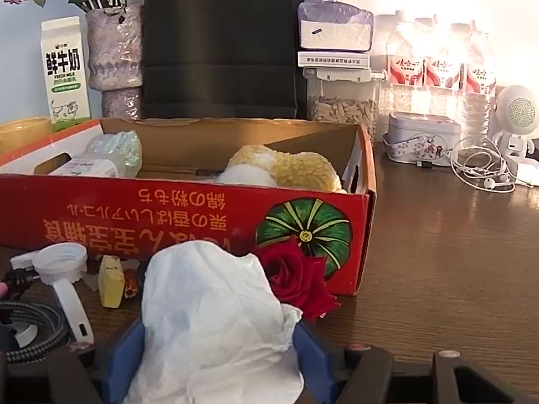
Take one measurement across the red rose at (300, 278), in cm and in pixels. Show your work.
Physical size ~ 4.8 cm
Edges: (283, 242), (319, 317)
Apparent size = sqrt((319 - 283)**2 + (317 - 242)**2) = 83 px
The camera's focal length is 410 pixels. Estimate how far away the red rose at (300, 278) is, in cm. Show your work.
Depth = focal length * physical size / apparent size = 410 * 4.8 / 83 = 23.7 cm
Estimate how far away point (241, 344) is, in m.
0.133
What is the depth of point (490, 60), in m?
0.503
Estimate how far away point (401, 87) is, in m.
0.564
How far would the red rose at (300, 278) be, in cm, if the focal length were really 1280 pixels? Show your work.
Depth = focal length * physical size / apparent size = 1280 * 4.8 / 83 = 74.0 cm
